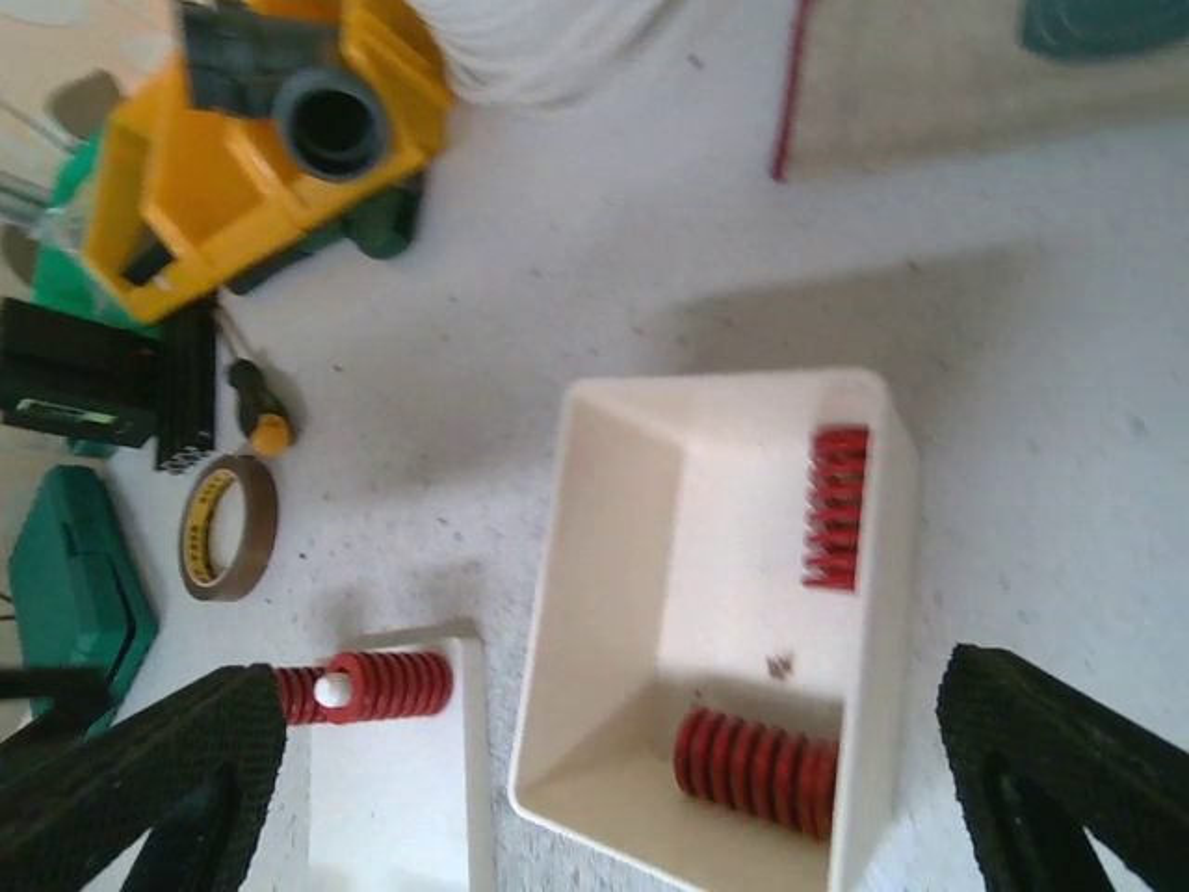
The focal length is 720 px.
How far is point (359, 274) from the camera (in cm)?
47.5
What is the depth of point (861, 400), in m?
0.208
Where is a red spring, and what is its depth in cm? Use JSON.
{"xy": [736, 762], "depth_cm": 23.1}
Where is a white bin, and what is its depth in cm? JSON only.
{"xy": [671, 599], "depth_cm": 29.0}
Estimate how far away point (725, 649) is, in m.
0.271
